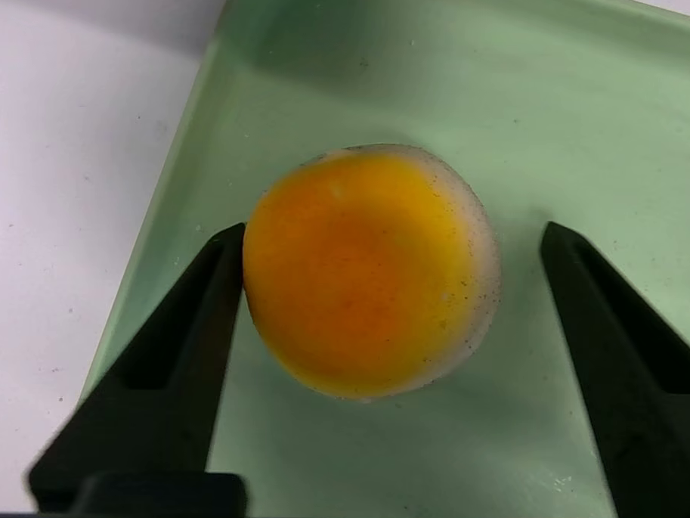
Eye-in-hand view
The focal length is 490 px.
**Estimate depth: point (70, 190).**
16.4cm

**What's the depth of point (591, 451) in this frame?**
13.4cm

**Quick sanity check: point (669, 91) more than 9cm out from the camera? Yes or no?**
yes

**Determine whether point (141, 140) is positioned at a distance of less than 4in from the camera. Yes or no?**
no

